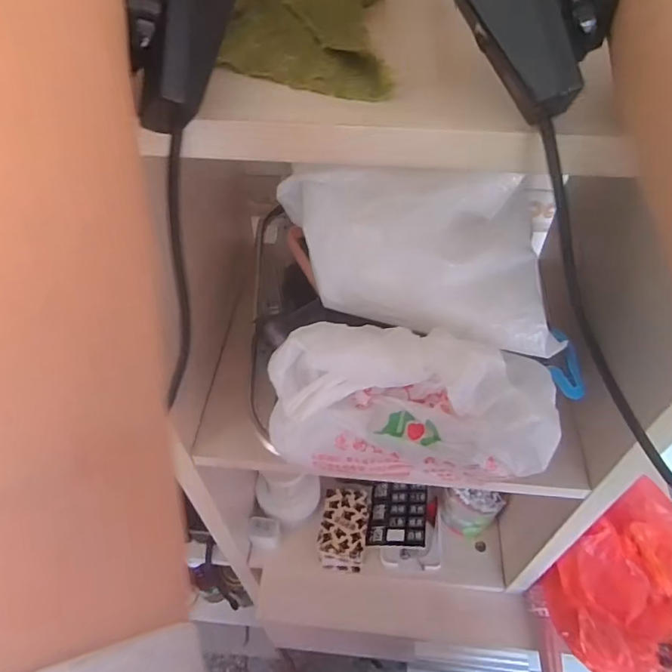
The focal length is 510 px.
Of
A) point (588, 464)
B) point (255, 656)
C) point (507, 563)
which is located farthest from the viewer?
point (255, 656)

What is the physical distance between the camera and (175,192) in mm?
207

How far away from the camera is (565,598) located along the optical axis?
58.2cm

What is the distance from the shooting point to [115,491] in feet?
0.45

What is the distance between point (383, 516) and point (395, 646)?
183 millimetres

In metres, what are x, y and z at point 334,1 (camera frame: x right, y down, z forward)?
(-0.001, -0.174, 0.266)

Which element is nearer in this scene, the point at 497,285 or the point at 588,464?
the point at 497,285

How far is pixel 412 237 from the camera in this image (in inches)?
12.27

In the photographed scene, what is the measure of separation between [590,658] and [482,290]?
0.48 meters

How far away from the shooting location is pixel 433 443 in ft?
1.08

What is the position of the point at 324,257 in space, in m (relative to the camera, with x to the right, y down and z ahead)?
(-0.008, -0.055, 0.358)

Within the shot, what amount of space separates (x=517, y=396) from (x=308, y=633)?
581mm

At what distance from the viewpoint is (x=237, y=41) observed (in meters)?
0.26

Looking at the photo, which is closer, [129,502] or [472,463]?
[129,502]

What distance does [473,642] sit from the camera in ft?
2.23

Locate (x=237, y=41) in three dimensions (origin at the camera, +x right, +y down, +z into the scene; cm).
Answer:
(-5.0, -14.9, 25.9)

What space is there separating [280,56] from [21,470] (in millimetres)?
215

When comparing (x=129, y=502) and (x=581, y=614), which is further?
(x=581, y=614)

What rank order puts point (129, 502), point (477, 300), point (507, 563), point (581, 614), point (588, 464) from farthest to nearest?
point (507, 563)
point (581, 614)
point (588, 464)
point (477, 300)
point (129, 502)

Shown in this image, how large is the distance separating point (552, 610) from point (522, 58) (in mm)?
618

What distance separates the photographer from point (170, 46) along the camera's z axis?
18.5cm

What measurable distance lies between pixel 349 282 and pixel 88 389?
0.23m

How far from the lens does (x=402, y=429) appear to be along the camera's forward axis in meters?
0.34
